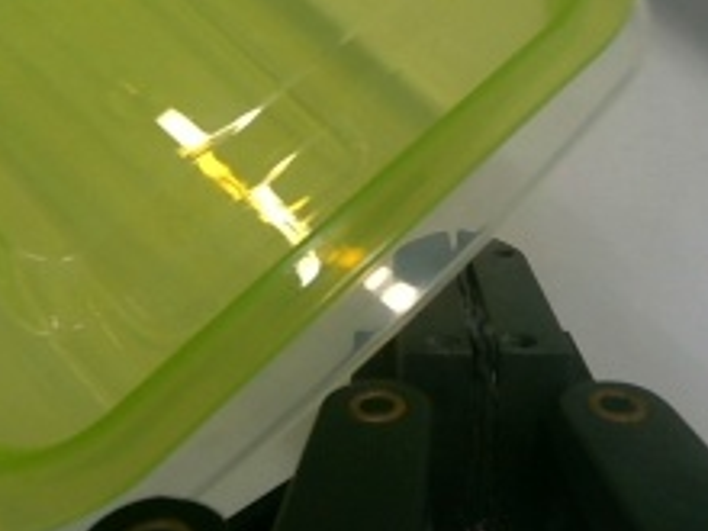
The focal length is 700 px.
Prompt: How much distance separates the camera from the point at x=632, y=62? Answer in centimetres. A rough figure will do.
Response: 15 centimetres or so.

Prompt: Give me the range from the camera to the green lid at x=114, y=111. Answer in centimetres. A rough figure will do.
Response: It's 14 centimetres away.

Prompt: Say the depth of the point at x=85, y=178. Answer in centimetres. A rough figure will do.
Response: Approximately 13 centimetres.

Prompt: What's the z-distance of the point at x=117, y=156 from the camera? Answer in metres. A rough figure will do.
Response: About 0.13 metres.

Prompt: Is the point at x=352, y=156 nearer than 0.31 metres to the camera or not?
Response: Yes

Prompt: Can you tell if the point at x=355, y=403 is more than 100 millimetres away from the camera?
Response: No

